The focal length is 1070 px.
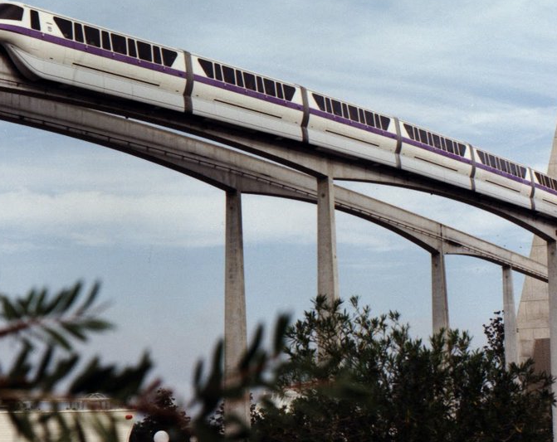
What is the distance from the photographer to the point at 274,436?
696 inches

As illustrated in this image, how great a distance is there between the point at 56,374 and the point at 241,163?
3758 centimetres

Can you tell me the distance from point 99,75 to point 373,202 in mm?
20567

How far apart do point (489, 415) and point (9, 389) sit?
669 inches

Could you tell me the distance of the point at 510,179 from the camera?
49.5m

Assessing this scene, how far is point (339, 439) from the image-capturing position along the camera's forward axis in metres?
17.8

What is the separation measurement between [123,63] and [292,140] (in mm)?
8538

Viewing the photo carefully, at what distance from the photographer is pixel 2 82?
2894 cm

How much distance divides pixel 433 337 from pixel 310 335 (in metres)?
2.30

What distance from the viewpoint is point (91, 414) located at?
2.42 m

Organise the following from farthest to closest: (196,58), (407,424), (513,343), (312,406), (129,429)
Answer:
(513,343) > (196,58) > (407,424) > (129,429) > (312,406)

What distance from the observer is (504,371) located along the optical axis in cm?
1955

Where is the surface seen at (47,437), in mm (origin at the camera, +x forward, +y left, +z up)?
(2634, 562, -526)

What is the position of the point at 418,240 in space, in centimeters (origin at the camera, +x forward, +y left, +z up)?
(5251, -691, -97)

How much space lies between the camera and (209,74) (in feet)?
110

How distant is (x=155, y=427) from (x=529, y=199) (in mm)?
49668

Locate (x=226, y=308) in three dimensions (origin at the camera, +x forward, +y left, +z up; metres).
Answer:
(40.71, 1.98, -3.33)

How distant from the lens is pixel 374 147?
4062cm

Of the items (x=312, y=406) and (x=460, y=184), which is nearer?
(x=312, y=406)

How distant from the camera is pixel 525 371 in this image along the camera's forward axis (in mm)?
19846

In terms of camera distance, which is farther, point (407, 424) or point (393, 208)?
point (393, 208)

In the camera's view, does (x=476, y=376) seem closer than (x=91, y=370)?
No

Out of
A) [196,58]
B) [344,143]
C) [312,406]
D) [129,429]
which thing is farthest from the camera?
[344,143]
